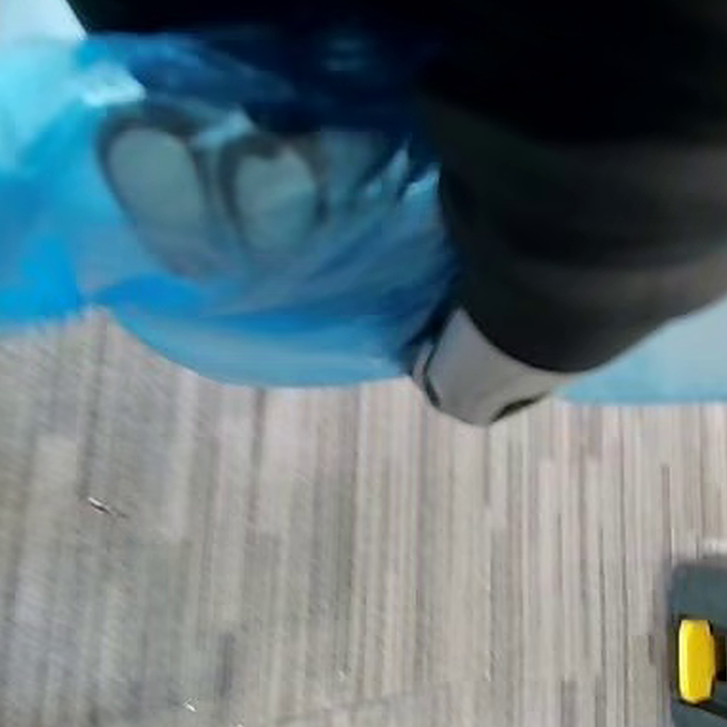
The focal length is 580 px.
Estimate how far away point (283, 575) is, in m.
0.670
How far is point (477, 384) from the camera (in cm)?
9.5
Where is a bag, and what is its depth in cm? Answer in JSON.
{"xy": [226, 187], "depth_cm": 8.4}
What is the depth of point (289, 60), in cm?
7.3
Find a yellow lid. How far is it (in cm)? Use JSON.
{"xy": [695, 640], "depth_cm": 92.7}
